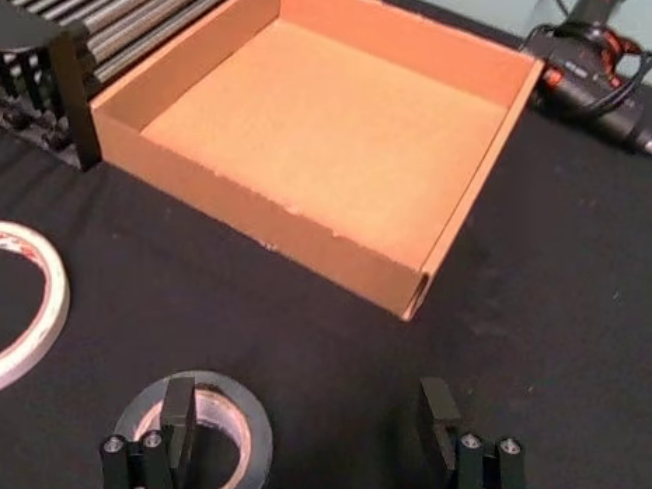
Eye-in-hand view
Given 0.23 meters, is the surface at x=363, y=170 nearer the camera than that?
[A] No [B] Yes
[A]

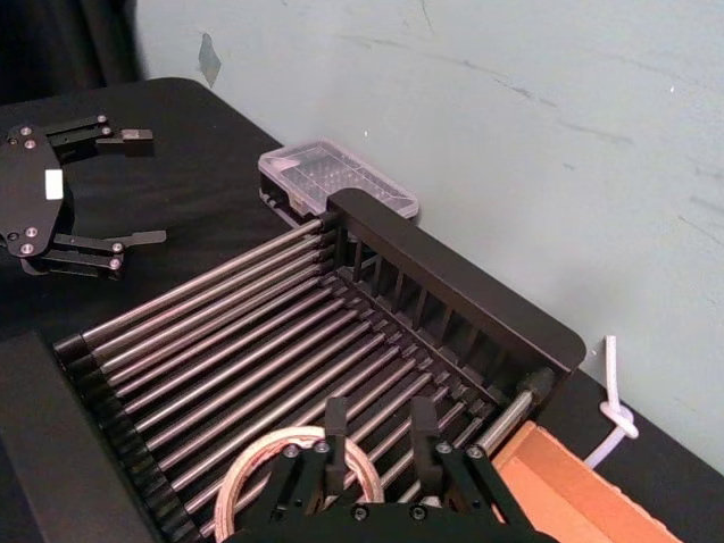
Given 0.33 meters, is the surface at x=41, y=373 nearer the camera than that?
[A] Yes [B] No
[A]

